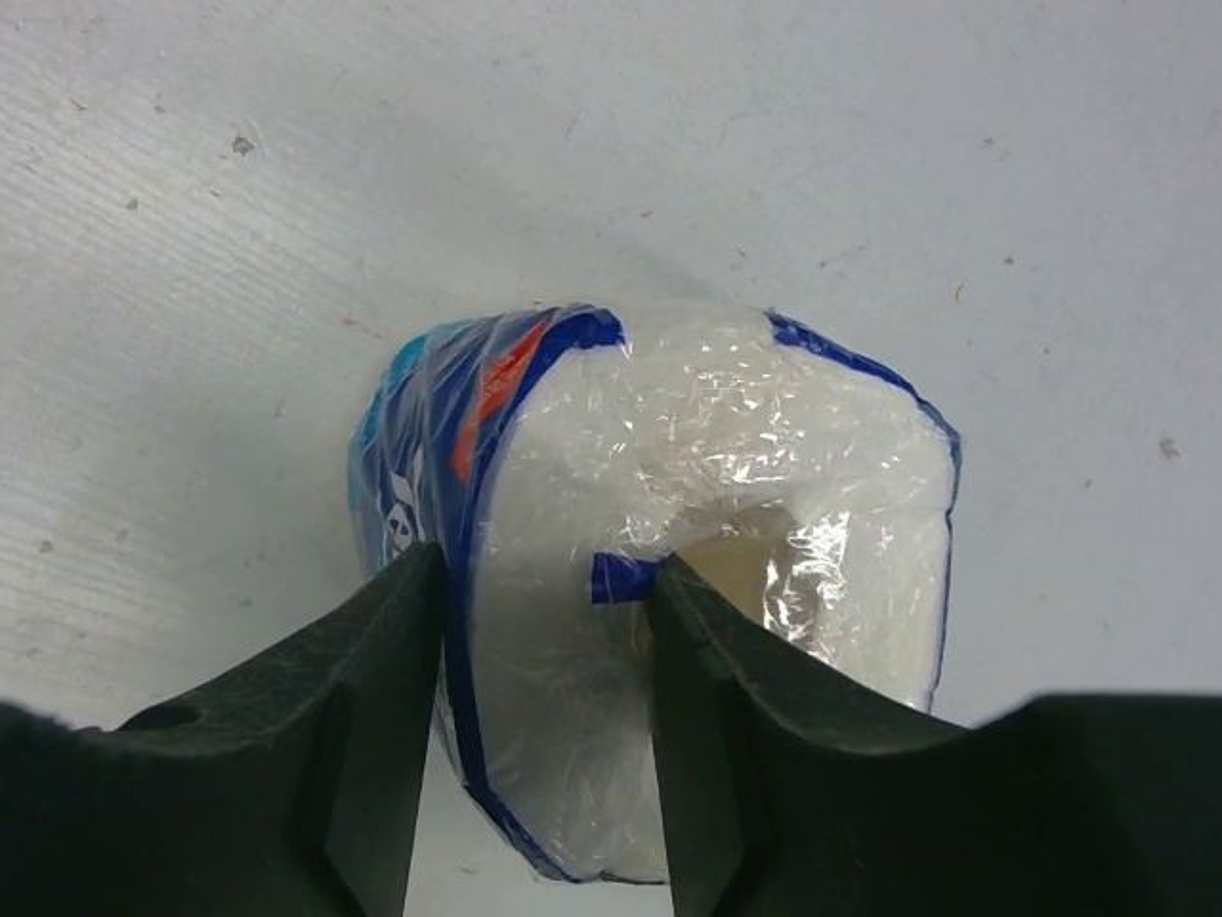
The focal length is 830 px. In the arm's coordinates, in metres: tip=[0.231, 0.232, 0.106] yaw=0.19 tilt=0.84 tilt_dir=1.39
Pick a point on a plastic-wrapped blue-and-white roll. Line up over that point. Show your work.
Plastic-wrapped blue-and-white roll: at (587, 434)
Spot straight below the gripper: (538, 558)
Gap right in the picture ≈ 0.002 m
Gap up in the picture ≈ 0.024 m
Picture right, in the arm's axes = (cos(yaw), sin(yaw)) = (cos(0.19), sin(0.19)) = (0.982, 0.189)
Picture up, in the arm's axes = (-sin(yaw), cos(yaw)) = (-0.189, 0.982)
Move = gap right × picture right + gap up × picture up = 0.002 × (0.982, 0.189) + 0.024 × (-0.189, 0.982) = (-0.003, 0.024) m
New position = tip + move = (0.231, 0.232) + (-0.003, 0.024) = (0.228, 0.256) m
Distance to move = √((-0.003)² + 0.024²) = 0.024 m
Lined up before moving (within 0.02 m)? 0.024 ≥ 0.02, so no
